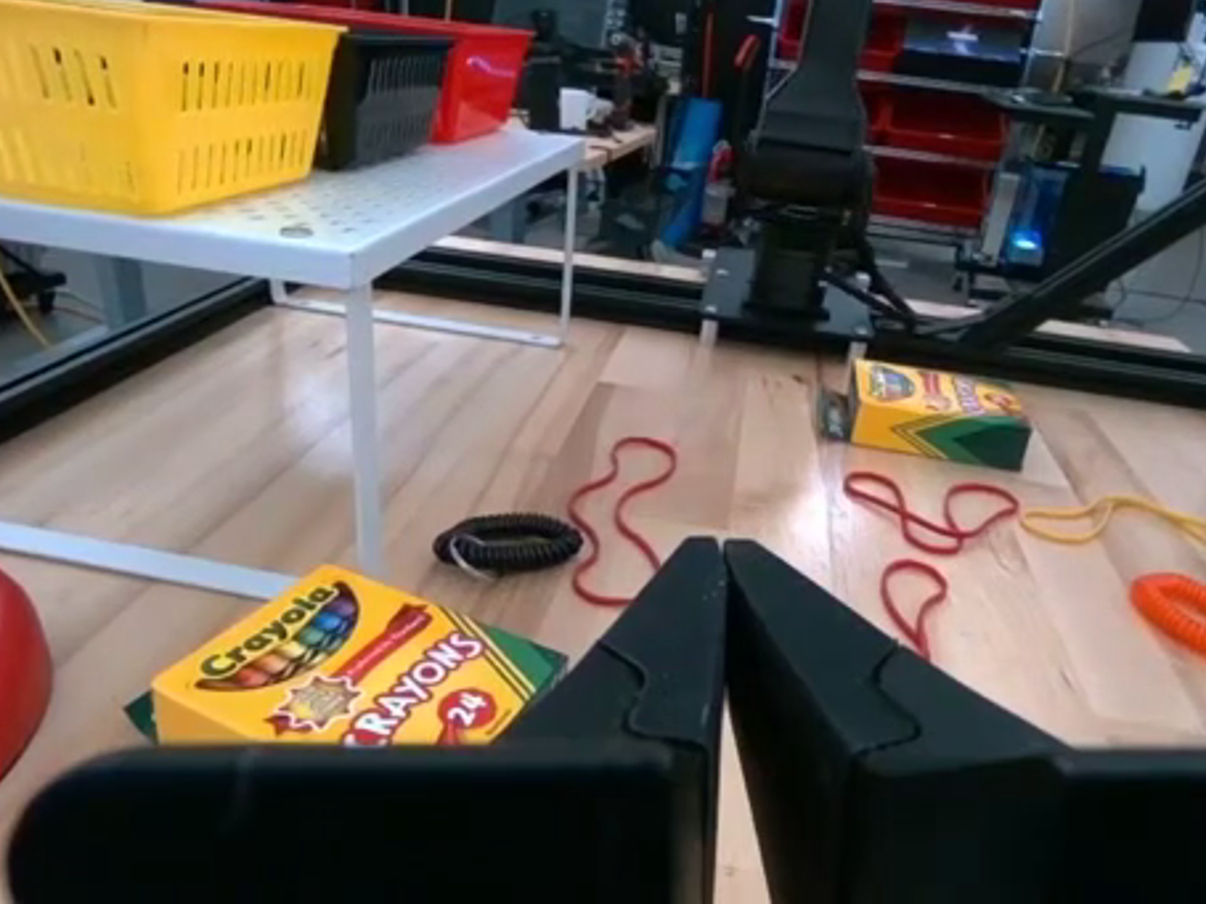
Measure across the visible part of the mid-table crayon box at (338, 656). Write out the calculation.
True size ~ 10.9 cm
Edge pixels: (189, 656), (560, 656)
Size in pixels = 560 - 189 = 371 px
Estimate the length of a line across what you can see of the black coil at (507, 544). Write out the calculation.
True size ~ 6.0 cm
Edge pixels: (433, 544), (581, 544)
Size in pixels = 581 - 433 = 148 px
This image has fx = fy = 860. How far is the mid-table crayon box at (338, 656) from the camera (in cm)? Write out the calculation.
Distance = focal length * true size / size in pixels = 860 * 10.9 / 371 = 25.3 cm
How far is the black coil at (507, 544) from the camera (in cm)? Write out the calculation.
Distance = focal length * true size / size in pixels = 860 * 6.0 / 148 = 34.9 cm
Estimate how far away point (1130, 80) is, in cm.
343.9
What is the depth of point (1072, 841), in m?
0.035
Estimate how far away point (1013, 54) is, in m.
3.504
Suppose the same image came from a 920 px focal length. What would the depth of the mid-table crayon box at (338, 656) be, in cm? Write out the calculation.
Distance = focal length * true size / size in pixels = 920 * 10.9 / 371 = 27.0 cm
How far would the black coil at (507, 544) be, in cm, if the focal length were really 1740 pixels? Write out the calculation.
Distance = focal length * true size / size in pixels = 1740 * 6.0 / 148 = 70.5 cm
